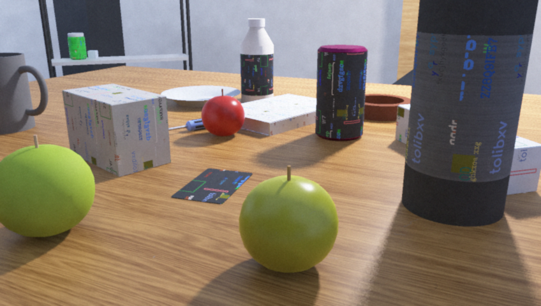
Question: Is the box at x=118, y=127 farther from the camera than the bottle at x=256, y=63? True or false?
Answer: false

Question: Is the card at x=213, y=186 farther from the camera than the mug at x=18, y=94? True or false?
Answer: false

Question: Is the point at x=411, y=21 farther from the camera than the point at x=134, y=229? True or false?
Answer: true

